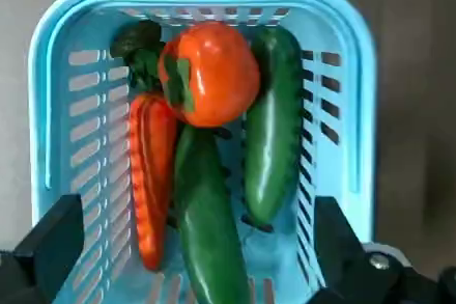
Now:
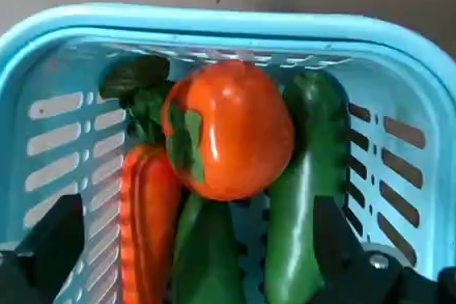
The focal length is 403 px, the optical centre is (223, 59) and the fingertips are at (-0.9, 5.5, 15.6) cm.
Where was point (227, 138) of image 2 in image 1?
[210, 78]
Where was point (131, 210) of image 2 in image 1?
[138, 142]
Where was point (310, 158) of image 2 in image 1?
[273, 92]
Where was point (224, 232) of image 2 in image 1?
[211, 154]
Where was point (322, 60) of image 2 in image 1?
[274, 14]
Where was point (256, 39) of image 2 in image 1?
out of view
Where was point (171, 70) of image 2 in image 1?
[162, 33]
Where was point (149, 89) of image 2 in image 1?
[147, 49]
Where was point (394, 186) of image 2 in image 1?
[327, 98]
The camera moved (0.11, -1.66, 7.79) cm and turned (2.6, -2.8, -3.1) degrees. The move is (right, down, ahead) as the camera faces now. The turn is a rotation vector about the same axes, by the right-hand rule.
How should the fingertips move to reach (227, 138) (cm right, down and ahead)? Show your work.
Same point in image 1: (210, 78)
Lens distortion: small
Without the rotation = (210, 78) rotated by (-2.6, 2.8, 3.1) degrees = (228, 96)
Shift in y = 96 - 138 = -42 px
Pixels from centre = 96 - 59 = 37 px
Depth = (focal length × move down - pixels from centre × move ahead) / shift = (403 × (-1.66) - 37 × 7.79) / (-42) = (-668.98 - 288.23) / (-42) = -957.21 / (-42) = 22.8 cm
Right of the camera = (x - centre x) × depth / focal length = (227 - 223) × 22.8 / 403 = 0.2 cm
Down from the camera = (y - centre y) × depth / focal length = (138 - 59) × 22.8 / 403 = 4.5 cm
Offset = (right, down, depth) - fingertips = (0.2, 4.5, 22.8) - (-0.9, 5.5, 15.6) = (1.1, -1.0, 7.2) cm
Between the fingers? no
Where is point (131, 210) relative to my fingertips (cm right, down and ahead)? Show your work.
Same point in image 1: (138, 142)
Lens distortion: small
Without the rotation = (138, 142) rotated by (-2.6, 2.8, 3.1) degrees = (153, 156)
Shift in y = 156 - 210 = -54 px
Pixels from centre = 156 - 59 = 97 px
Depth = (focal length × move down - pixels from centre × move ahead) / shift = (403 × (-1.66) - 97 × 7.79) / (-54) = (-668.98 - 755.63) / (-54) = -1424.61 / (-54) = 26.4 cm
Right of the camera = (x - centre x) × depth / focal length = (131 - 223) × 26.4 / 403 = -6.0 cm
Down from the camera = (y - centre y) × depth / focal length = (210 - 59) × 26.4 / 403 = 9.9 cm
Offset = (right, down, depth) - fingertips = (-6.0, 9.9, 26.4) - (-0.9, 5.5, 15.6) = (-5.1, 4.4, 10.8) cm
Between the fingers? no
